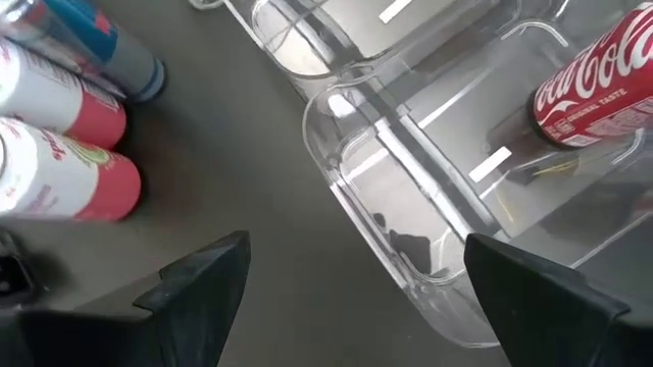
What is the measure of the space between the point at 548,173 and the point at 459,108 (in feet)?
0.299

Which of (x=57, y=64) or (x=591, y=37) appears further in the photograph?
(x=591, y=37)

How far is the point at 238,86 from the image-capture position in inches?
12.51

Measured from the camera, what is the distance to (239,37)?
325 millimetres

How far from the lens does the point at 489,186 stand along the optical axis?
27.9 cm

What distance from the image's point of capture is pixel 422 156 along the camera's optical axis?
0.948 feet

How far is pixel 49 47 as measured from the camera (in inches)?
8.92

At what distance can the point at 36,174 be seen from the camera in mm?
206

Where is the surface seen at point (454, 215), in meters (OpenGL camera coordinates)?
(0.108, -0.026, -0.279)

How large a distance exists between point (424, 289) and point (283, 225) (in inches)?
5.21

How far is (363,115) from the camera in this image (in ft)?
0.982

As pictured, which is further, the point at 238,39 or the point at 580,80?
the point at 238,39

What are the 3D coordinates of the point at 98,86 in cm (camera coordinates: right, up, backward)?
(-19.8, 8.6, -28.3)

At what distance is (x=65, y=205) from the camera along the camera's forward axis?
236 mm

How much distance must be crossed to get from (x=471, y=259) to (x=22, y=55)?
0.296 metres

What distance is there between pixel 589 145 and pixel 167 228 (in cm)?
36.7

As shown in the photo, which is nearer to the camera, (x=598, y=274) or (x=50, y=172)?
(x=50, y=172)
